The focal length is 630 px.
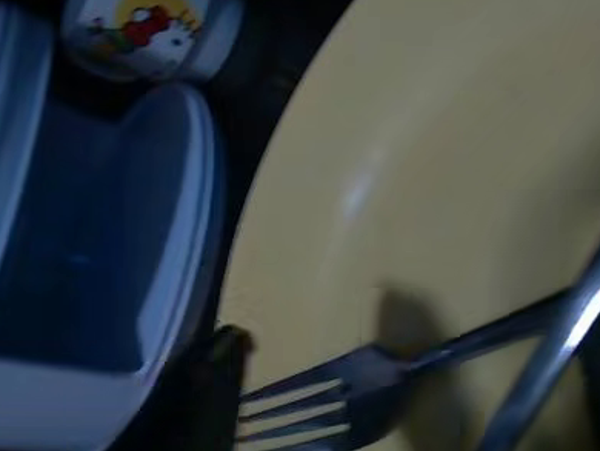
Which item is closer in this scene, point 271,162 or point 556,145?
point 556,145

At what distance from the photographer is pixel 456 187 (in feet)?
0.458

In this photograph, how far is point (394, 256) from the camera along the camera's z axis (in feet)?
0.496

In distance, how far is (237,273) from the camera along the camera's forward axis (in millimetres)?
186

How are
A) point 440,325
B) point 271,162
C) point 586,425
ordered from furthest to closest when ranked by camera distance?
point 271,162 > point 440,325 > point 586,425

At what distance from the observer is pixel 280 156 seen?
0.590 ft

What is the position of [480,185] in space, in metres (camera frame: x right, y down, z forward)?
(0.040, -0.009, 0.134)

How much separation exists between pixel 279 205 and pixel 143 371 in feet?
0.537

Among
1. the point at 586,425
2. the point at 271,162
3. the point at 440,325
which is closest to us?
the point at 586,425

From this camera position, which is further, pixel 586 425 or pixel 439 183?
pixel 439 183

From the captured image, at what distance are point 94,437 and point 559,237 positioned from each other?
29.2 centimetres

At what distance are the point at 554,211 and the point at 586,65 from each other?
2.9 cm

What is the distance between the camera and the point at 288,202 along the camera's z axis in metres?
0.180

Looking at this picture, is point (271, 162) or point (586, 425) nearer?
point (586, 425)

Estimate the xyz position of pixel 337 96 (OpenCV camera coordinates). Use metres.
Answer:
(0.010, -0.034, 0.167)

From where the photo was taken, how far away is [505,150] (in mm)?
130

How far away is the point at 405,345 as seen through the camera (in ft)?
0.450

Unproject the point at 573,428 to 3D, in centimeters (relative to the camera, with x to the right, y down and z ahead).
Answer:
(4.5, 3.3, 9.6)

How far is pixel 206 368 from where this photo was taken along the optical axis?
87mm

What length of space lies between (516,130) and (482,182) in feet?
0.043

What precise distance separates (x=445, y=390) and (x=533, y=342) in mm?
23

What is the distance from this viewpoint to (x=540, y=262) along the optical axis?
0.373 ft

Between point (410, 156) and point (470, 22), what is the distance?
3.4 centimetres
